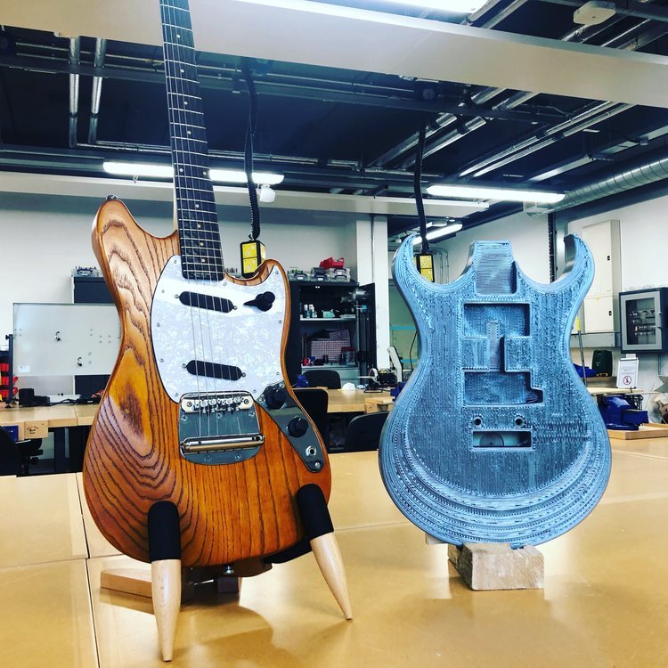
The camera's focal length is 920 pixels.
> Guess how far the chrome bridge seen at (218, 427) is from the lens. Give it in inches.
43.5 inches.
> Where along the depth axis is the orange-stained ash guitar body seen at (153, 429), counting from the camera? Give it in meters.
Looks like 1.078 meters.
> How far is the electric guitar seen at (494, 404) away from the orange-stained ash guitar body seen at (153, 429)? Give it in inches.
approx 17.6 inches
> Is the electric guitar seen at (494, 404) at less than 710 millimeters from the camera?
no
